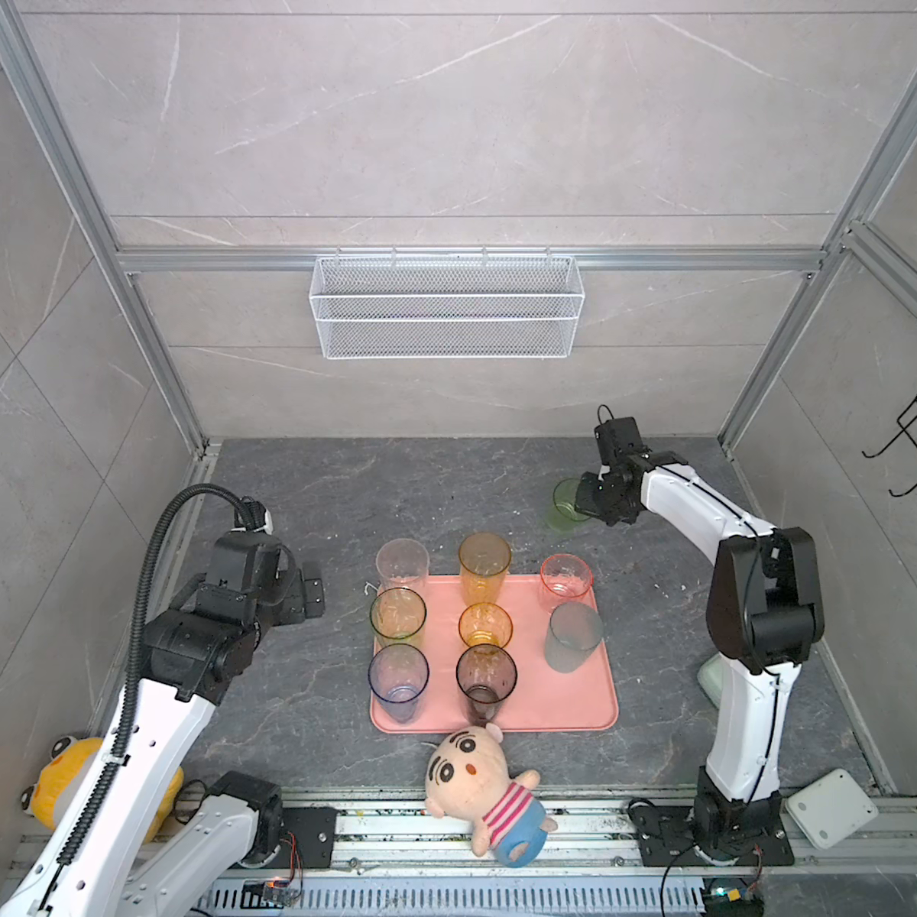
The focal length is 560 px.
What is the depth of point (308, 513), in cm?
110.7
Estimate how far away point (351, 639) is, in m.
0.936
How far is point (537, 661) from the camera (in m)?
0.913
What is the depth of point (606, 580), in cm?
101.0
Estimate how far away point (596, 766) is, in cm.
81.1
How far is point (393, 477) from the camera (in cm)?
117.3
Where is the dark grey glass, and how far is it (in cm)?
(484, 684), 87.0 cm
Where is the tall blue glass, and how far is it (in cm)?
(400, 683), 85.5 cm
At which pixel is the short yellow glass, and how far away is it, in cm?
(481, 622), 91.0 cm
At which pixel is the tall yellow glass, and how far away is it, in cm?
(483, 572), 85.4 cm
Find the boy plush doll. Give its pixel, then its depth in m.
(469, 765), 0.725 m
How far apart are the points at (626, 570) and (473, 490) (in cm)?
33.5
